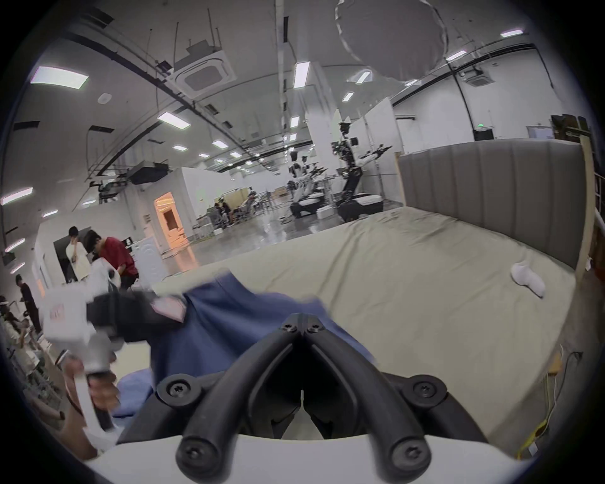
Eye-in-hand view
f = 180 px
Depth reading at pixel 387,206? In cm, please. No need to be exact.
Its depth is about 292 centimeters.

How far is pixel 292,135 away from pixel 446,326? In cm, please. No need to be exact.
About 866 centimeters.

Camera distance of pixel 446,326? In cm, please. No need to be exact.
Close to 25 centimeters.

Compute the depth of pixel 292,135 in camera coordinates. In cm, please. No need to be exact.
Roughly 726 centimeters.

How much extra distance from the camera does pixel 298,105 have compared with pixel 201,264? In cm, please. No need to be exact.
About 275 centimeters further away.

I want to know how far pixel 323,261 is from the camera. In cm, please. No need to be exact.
About 70 centimeters.

